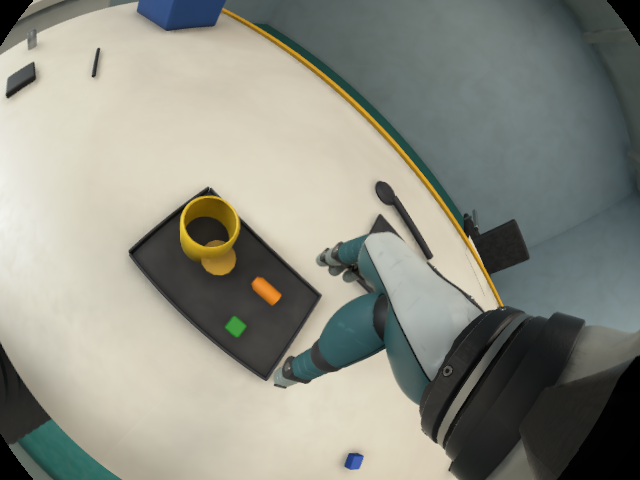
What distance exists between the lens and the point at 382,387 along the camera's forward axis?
32.3cm

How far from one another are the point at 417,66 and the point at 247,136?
3.18 meters

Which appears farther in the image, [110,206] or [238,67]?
[238,67]

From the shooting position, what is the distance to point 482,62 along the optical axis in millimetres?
1698

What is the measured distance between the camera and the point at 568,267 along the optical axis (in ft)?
6.13

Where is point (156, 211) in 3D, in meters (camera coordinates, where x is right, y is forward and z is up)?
(-0.212, 0.237, 0.037)

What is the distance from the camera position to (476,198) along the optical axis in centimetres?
297.5

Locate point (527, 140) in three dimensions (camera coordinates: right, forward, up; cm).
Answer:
(290.1, 197.0, 139.1)

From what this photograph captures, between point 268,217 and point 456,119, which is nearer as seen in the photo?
point 268,217

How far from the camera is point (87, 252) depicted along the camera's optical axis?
0.544 ft

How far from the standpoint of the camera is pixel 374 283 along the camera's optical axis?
11.0 centimetres

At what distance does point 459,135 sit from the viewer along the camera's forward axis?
254.8 cm

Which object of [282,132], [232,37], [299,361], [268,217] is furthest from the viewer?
[232,37]

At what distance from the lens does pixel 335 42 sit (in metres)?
2.43

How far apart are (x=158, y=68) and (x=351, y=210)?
21.34 inches

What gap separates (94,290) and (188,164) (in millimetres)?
220

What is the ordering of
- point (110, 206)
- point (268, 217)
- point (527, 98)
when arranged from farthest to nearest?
point (527, 98), point (268, 217), point (110, 206)

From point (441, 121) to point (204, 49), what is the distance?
10.477 ft

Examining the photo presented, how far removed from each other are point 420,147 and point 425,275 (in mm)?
3547

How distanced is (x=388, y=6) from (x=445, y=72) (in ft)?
3.99

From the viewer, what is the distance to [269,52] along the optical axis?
546 mm

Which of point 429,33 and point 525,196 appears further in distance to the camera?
point 525,196

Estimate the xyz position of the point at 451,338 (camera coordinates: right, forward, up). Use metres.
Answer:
(0.043, 0.060, -0.032)
